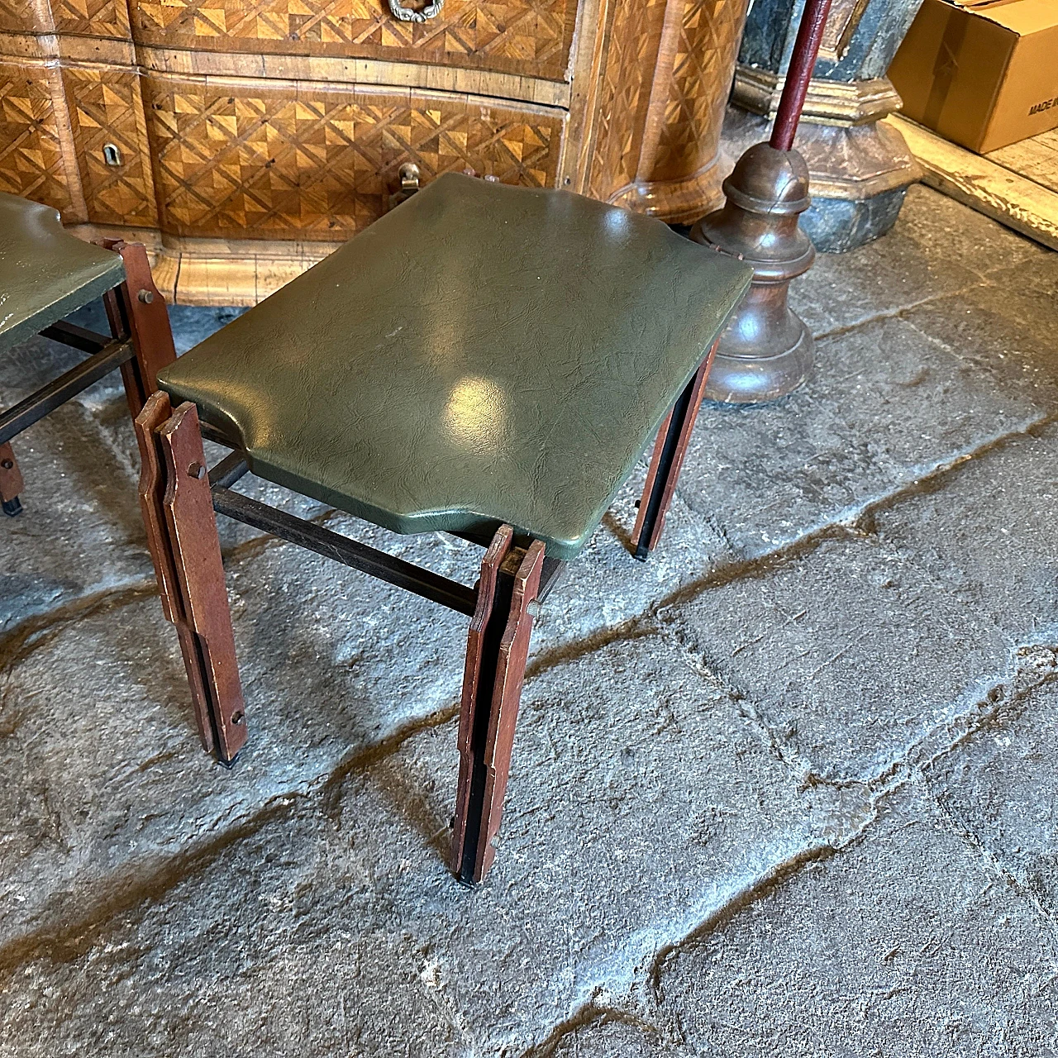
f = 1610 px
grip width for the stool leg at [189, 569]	0.06 metres
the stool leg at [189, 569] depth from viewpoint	1.66 metres
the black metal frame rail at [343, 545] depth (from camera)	1.65 metres
